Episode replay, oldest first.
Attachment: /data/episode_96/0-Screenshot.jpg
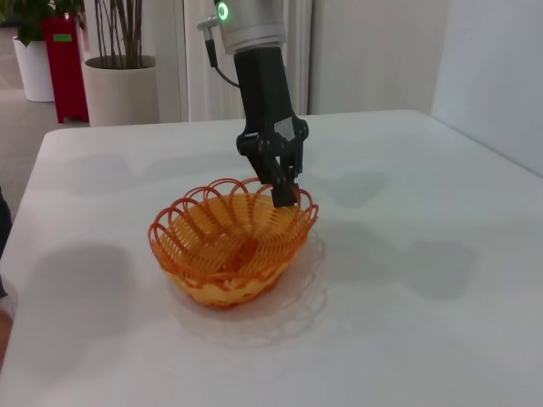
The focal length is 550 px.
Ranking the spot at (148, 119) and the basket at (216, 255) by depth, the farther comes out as the spot at (148, 119).
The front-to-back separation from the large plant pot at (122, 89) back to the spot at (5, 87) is 1.458 metres.
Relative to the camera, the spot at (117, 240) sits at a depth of 0.515 metres.
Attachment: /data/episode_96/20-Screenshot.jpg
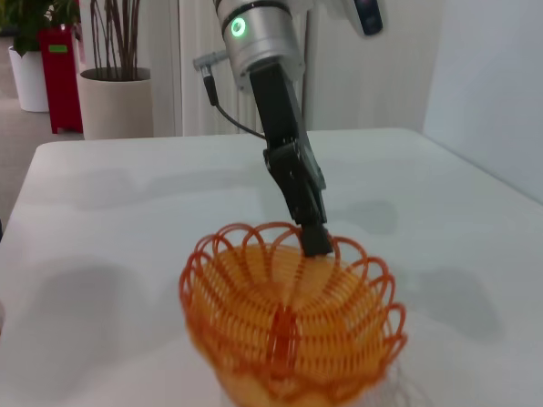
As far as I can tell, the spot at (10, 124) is 3.272 metres from the camera.
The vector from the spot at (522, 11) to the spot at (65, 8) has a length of 2.709 metres.
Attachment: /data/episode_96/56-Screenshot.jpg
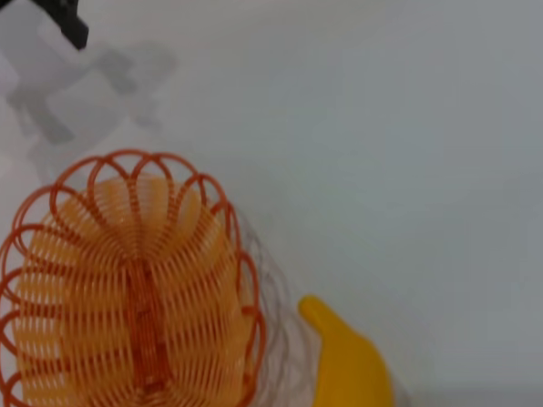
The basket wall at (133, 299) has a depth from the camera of 0.301 metres.
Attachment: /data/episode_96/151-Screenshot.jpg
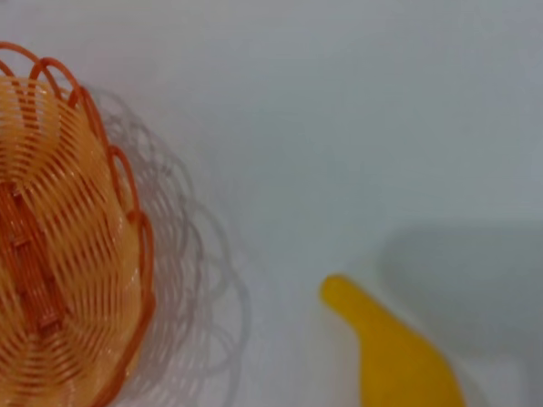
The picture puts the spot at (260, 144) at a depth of 0.257 metres.
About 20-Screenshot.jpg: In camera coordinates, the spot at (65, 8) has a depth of 2.902 metres.
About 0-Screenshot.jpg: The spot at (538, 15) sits 0.676 metres from the camera.
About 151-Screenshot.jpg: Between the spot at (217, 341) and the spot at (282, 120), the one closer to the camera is the spot at (217, 341).
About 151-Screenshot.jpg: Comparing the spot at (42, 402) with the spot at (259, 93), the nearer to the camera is the spot at (42, 402).
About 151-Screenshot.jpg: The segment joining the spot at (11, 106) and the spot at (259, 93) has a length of 0.116 metres.
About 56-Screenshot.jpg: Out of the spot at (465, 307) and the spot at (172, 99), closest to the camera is the spot at (465, 307).
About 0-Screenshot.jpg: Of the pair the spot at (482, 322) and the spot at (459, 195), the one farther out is the spot at (459, 195).
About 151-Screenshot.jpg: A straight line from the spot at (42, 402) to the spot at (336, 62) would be 0.196 metres long.
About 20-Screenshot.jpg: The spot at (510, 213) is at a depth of 0.629 metres.
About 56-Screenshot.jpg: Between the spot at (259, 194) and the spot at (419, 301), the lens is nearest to the spot at (419, 301).
